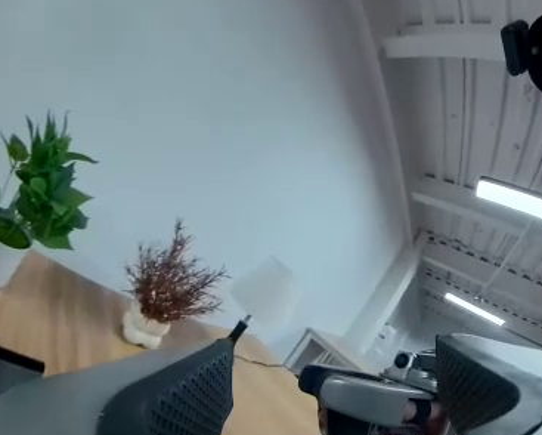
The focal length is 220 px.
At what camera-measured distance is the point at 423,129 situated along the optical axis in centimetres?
166.6

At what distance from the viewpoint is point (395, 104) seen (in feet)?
4.85

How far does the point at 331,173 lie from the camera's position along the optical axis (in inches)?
60.13

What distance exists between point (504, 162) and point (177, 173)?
2.33 meters

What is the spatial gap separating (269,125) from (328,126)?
17.44 inches

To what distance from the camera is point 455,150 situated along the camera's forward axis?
1519 millimetres

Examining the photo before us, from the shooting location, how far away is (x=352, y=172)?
1.64 meters

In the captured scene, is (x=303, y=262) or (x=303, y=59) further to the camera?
(x=303, y=262)

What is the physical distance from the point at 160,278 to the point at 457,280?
12.750 feet

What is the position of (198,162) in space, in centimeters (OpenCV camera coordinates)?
(-34.7, -25.9, 106.7)

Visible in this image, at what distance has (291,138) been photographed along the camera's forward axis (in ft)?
4.20

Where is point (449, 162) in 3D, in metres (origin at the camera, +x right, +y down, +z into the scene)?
(1.669, -0.557, 1.649)

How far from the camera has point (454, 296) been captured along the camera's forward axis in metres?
2.49

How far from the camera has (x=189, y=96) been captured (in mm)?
955

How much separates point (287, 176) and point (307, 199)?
0.768ft

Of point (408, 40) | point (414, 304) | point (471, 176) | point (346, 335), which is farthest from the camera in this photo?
point (414, 304)

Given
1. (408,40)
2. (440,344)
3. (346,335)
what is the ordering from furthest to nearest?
(346,335), (408,40), (440,344)

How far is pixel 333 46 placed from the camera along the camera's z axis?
3.921 ft

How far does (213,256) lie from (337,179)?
0.99 metres

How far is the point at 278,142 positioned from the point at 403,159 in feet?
4.20

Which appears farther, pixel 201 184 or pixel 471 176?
pixel 471 176

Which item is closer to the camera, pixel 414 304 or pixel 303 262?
pixel 303 262

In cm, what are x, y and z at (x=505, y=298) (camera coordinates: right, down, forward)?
(326.3, 119.8, 194.7)
